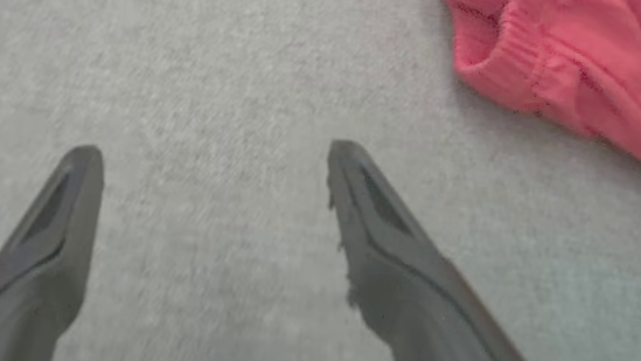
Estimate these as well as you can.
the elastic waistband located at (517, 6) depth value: 0.18 metres
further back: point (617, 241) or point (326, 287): point (617, 241)
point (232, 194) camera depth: 0.15 metres
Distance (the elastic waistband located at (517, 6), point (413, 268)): 0.13 metres
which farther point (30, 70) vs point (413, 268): point (30, 70)
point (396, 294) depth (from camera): 0.08 metres
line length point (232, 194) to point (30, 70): 0.06 metres
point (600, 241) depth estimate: 0.19 metres
